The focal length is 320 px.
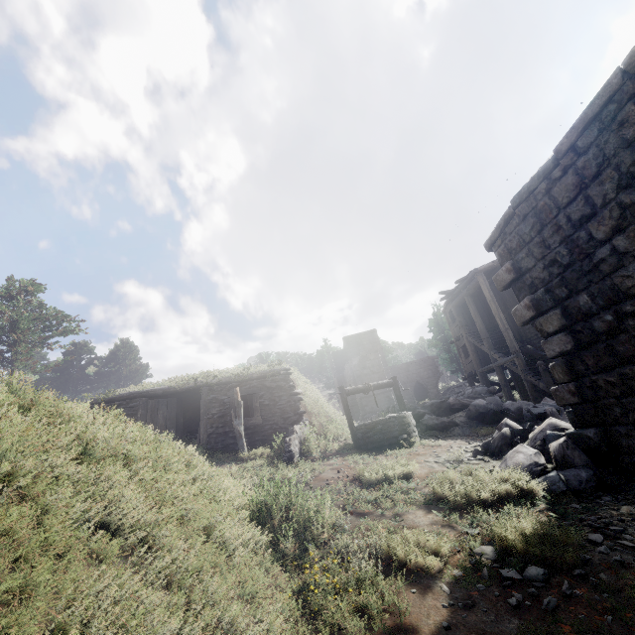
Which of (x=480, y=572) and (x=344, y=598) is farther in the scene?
(x=480, y=572)

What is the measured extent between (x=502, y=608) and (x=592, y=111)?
595 centimetres

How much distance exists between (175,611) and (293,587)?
1507mm

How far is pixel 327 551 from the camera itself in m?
4.05

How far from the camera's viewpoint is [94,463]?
258 centimetres

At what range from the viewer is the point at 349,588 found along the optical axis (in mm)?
3152

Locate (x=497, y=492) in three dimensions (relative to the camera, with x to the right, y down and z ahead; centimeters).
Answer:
(273, 265, 481)

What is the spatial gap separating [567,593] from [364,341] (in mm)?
34124

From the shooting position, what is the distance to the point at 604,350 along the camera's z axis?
16.3 feet

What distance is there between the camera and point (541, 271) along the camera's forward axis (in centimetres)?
583

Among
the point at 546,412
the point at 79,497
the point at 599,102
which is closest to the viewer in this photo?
the point at 79,497

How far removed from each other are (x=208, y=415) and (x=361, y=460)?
6.95m

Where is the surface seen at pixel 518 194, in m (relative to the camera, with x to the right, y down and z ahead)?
(3.75, -2.29, 5.92)

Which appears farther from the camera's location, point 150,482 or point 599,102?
point 599,102

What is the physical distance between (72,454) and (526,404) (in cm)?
1418

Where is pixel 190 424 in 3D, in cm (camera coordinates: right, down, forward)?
(-786, 663, 1973)

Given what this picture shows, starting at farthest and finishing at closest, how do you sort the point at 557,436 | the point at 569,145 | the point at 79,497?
the point at 557,436, the point at 569,145, the point at 79,497

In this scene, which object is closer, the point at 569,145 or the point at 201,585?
the point at 201,585

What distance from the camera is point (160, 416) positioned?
1288 centimetres

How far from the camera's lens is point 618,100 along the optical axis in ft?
13.1

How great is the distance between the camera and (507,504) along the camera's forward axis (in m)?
4.50

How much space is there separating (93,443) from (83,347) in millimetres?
52366

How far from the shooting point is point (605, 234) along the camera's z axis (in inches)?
178
